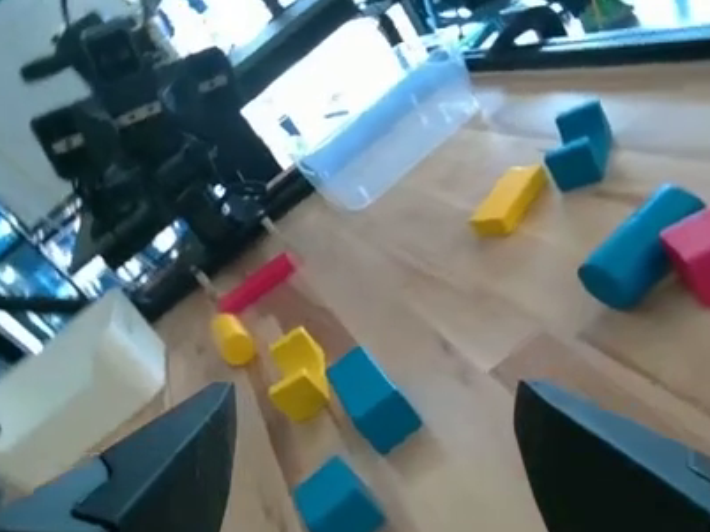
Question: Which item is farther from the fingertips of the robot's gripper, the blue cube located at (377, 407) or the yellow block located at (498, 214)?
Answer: The yellow block

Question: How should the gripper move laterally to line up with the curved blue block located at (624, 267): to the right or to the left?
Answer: Right

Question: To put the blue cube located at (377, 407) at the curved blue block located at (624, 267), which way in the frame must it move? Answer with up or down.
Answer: Up

